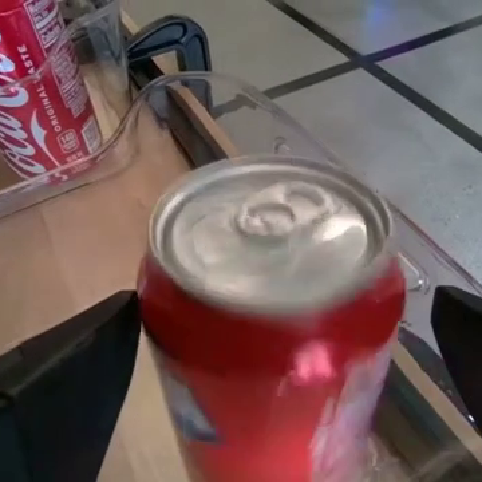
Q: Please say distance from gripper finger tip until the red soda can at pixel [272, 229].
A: About 27mm
